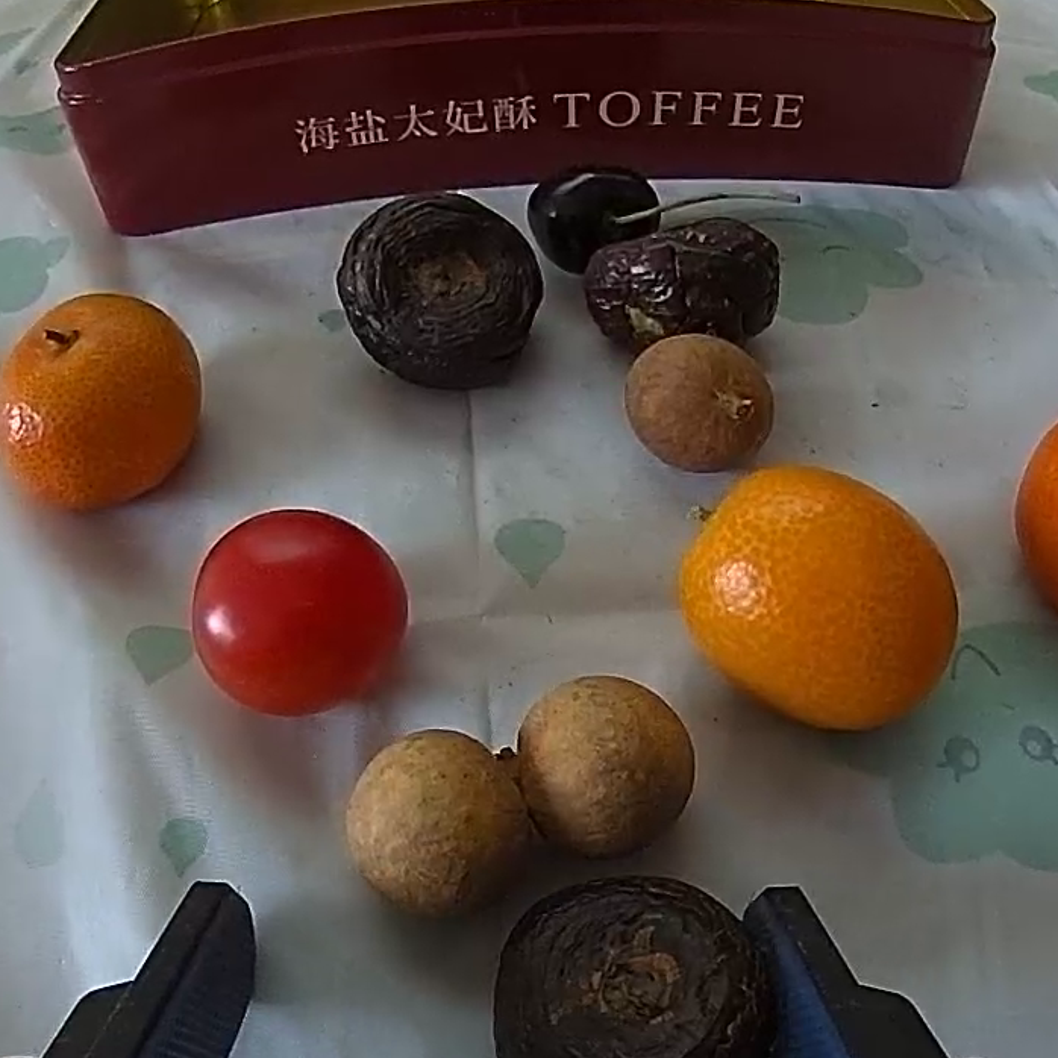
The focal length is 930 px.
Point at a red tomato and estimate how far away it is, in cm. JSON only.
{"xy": [299, 614], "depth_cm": 12.6}
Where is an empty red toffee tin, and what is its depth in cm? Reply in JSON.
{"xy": [532, 114], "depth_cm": 18.9}
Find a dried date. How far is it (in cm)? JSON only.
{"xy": [681, 284], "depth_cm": 15.2}
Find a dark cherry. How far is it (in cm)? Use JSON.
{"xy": [591, 215], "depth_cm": 17.4}
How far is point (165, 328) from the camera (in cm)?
15.4
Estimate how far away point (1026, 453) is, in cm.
16.1
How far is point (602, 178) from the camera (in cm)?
17.4
